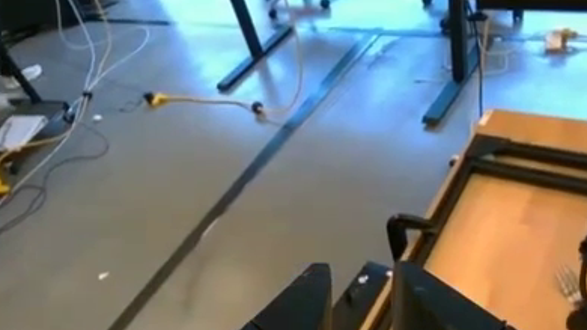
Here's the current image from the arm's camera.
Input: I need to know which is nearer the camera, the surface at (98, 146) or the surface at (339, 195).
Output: the surface at (339, 195)
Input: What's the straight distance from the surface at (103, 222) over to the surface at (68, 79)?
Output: 6.2 ft
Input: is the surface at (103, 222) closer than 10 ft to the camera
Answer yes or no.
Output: yes
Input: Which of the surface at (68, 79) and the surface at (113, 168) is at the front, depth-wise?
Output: the surface at (113, 168)
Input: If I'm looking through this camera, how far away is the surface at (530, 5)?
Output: 3.1 ft
